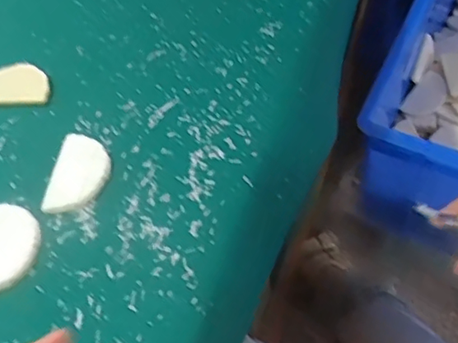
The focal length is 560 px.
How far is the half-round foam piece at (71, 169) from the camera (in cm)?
44.6
